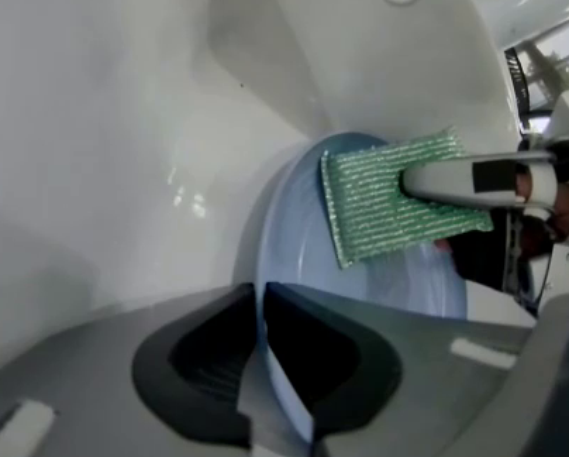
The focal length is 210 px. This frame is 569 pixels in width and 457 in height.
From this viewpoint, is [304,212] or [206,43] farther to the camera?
[304,212]

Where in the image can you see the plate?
(392,296)

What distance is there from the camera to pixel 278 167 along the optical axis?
13.2 centimetres

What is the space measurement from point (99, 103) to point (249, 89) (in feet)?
0.294

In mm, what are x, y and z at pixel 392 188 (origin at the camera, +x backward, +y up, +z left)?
(-150, 27, -81)

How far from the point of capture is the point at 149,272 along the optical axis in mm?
83

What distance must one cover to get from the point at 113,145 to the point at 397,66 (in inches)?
7.03

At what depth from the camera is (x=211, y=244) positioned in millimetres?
103

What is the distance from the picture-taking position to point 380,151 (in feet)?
0.482

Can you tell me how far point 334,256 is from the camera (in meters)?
0.159

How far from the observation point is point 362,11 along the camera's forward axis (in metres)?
0.080

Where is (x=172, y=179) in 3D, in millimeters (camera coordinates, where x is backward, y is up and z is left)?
(-88, 21, 52)

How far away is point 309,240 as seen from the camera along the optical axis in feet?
0.473

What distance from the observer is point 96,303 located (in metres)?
0.067

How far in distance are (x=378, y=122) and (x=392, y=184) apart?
0.188 ft

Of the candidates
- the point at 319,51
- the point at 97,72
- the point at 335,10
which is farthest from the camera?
the point at 319,51

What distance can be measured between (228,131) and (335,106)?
3.66 inches

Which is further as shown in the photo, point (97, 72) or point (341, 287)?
point (341, 287)
